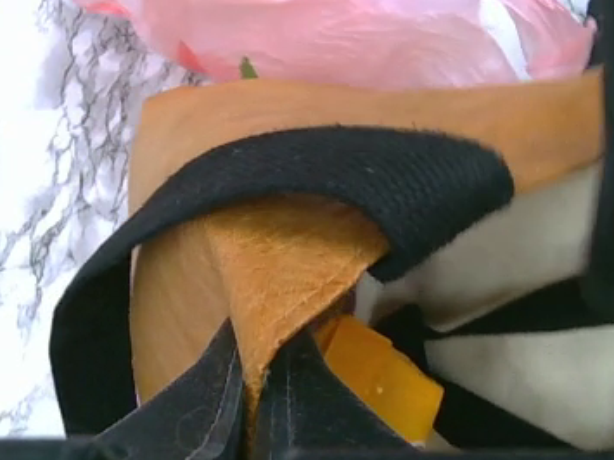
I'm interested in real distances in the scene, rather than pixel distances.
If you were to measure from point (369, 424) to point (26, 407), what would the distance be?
39.8 cm

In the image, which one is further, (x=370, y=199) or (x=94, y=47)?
(x=94, y=47)

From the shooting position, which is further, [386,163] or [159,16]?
[159,16]

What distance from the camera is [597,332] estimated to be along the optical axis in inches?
13.17

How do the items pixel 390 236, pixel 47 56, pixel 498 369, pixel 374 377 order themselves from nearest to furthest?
pixel 390 236, pixel 374 377, pixel 498 369, pixel 47 56

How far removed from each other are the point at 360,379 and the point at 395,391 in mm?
18

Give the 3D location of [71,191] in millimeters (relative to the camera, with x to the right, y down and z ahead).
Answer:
(-162, -27, 463)

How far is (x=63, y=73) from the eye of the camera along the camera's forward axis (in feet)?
1.593

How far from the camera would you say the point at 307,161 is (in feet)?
0.379

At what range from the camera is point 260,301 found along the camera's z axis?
0.111 metres

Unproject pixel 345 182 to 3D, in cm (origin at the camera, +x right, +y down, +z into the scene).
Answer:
(0.6, -0.8, 10.8)

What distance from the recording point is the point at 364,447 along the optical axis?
76mm

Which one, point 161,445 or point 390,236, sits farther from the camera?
point 390,236

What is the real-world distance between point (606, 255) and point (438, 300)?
0.892ft

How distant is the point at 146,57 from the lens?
0.492 metres

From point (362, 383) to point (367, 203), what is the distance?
21.3 cm

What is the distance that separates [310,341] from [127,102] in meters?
0.401

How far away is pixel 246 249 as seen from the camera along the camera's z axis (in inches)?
4.70

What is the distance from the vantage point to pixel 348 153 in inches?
4.51

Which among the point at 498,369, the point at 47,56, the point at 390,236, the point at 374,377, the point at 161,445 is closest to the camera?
the point at 161,445

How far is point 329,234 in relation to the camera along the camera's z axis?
0.115m

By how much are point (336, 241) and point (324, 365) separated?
0.068 feet

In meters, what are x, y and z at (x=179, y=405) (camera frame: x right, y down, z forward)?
(-0.017, 0.024, 0.090)
